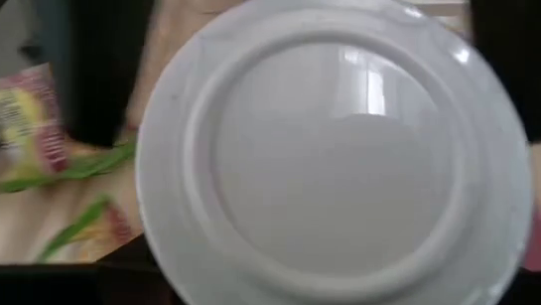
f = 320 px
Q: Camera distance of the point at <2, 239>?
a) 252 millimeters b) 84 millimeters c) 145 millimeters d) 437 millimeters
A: a
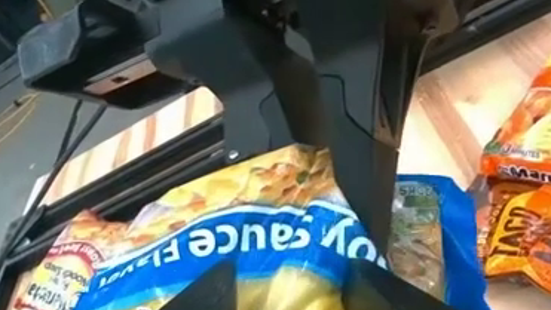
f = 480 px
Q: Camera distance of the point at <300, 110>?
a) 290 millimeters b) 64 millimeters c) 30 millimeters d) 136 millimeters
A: d
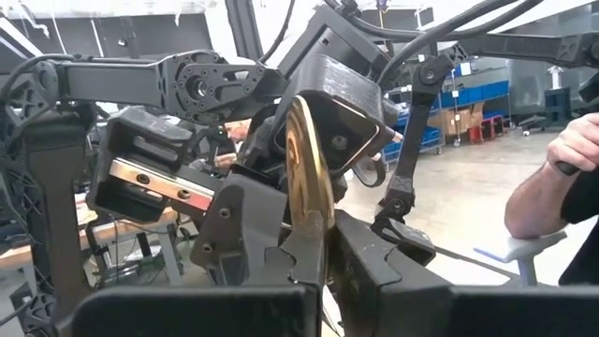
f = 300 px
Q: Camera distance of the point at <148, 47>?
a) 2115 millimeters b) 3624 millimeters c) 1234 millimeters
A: b
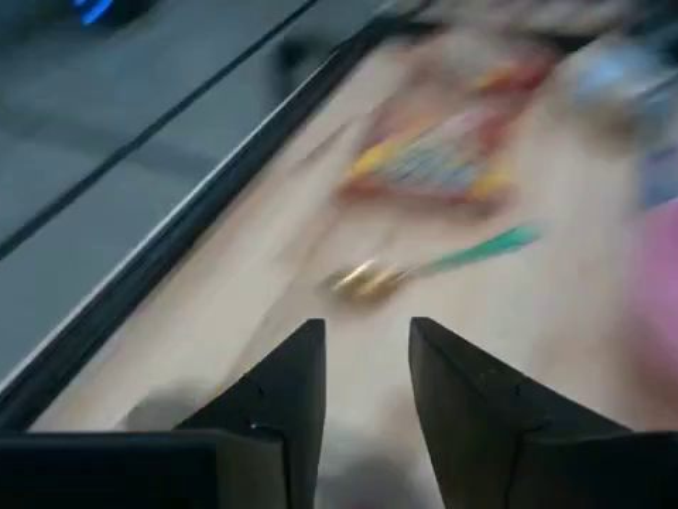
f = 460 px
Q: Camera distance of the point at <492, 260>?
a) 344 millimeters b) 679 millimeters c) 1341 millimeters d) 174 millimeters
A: a
